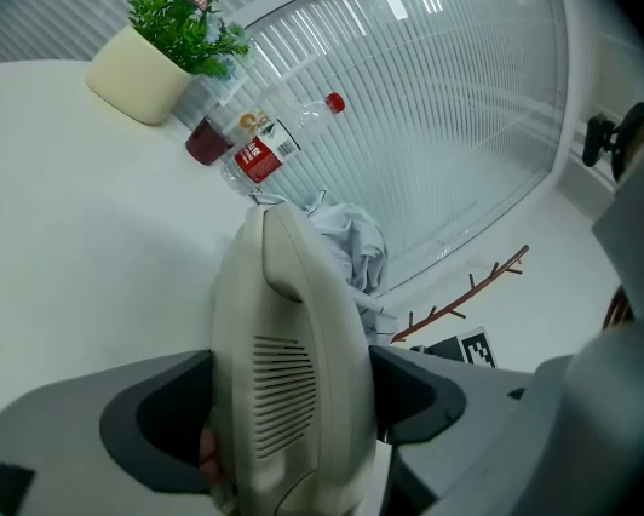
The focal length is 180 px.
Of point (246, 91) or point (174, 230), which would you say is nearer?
point (174, 230)

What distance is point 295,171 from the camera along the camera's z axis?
38.4 cm

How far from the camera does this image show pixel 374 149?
1.318 ft

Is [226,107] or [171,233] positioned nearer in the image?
[171,233]

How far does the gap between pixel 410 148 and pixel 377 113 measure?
0.466 feet

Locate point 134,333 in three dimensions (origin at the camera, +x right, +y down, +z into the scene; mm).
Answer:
(-91, 38, 59)

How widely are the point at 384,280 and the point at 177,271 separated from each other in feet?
1.44

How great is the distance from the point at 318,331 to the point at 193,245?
0.13 metres

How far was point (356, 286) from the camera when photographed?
42.6 cm

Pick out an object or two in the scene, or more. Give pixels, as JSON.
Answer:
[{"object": "handset", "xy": [294, 361]}]

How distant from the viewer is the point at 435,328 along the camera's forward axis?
2.731 feet

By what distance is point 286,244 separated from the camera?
0.323ft

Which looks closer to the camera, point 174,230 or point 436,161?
point 174,230

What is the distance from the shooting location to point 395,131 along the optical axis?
38.1 centimetres

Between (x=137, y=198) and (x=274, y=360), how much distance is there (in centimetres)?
15.2

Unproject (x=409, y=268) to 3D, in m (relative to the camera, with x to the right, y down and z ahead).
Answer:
(0.429, 0.050, 0.865)

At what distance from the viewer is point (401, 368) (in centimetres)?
7.6

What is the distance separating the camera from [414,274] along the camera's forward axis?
0.90 m
